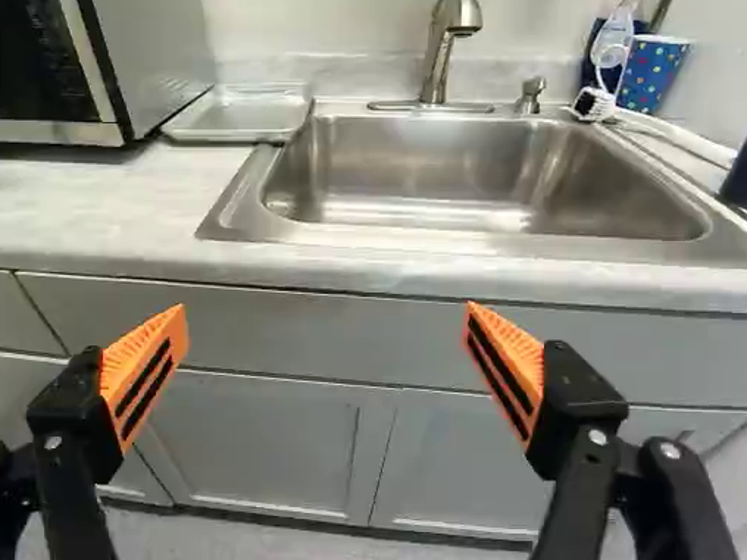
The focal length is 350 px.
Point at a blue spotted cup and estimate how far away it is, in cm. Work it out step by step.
Pixel: (656, 56)
Edges: (627, 65), (674, 80)
Span in pixels = sqrt((674 - 627)**2 + (80 - 65)**2) = 49 px
Physical span ~ 8.4 cm
Depth = focal length * physical span / span in pixels = 350 * 8.4 / 49 = 60.0 cm
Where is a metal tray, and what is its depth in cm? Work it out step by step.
Pixel: (236, 112)
Edges: (180, 113), (308, 113)
Span in pixels = 308 - 180 = 128 px
Physical span ~ 24.4 cm
Depth = focal length * physical span / span in pixels = 350 * 24.4 / 128 = 66.7 cm
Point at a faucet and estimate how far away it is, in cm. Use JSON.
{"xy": [458, 13], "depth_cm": 49.0}
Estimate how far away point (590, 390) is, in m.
0.11
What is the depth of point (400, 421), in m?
0.48
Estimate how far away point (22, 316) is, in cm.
42.9
